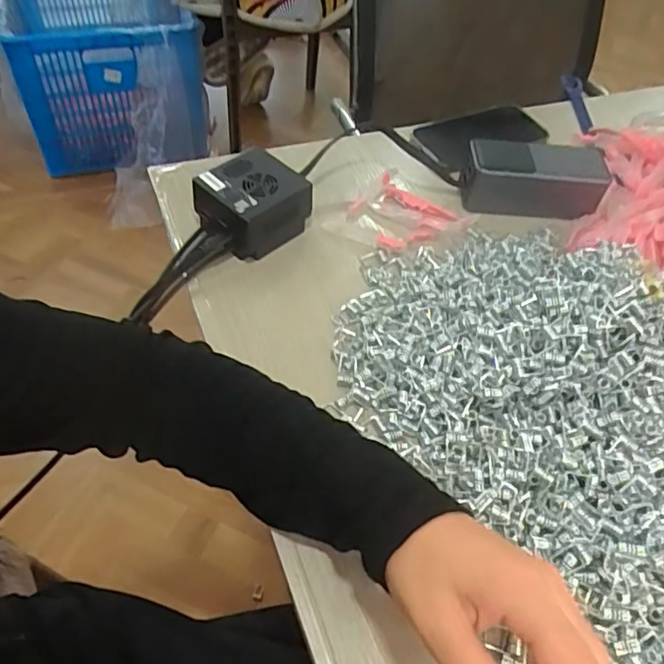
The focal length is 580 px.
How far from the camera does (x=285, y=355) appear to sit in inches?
17.80

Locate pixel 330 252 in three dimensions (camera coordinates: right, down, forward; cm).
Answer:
(-0.2, -7.0, 51.5)

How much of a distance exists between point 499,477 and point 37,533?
3.115ft

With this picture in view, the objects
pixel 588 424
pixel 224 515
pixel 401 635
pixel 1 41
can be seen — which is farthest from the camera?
pixel 1 41

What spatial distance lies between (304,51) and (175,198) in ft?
4.60

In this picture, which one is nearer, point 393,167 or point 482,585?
point 482,585

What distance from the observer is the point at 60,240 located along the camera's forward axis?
1.46 m

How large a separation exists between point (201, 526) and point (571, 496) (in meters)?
0.83

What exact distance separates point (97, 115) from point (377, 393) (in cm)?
130.7

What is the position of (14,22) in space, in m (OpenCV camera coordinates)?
(-0.824, -0.805, 1.515)

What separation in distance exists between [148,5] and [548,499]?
5.551ft

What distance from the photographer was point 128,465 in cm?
107.8

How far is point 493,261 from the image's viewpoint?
1.627 ft

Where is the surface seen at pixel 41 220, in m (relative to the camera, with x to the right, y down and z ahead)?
(-0.732, -0.280, 1.468)

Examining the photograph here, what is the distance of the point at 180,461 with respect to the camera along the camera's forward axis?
1.215ft

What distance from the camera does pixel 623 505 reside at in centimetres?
36.0

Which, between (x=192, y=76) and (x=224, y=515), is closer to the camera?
(x=224, y=515)

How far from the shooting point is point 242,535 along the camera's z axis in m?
1.05

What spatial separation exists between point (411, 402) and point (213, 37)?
4.162 feet

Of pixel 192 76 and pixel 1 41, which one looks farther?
pixel 192 76

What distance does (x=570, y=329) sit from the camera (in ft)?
1.39

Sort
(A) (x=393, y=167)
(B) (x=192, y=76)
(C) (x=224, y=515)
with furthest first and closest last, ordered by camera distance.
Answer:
(B) (x=192, y=76), (C) (x=224, y=515), (A) (x=393, y=167)

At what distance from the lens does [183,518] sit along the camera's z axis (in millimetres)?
1060
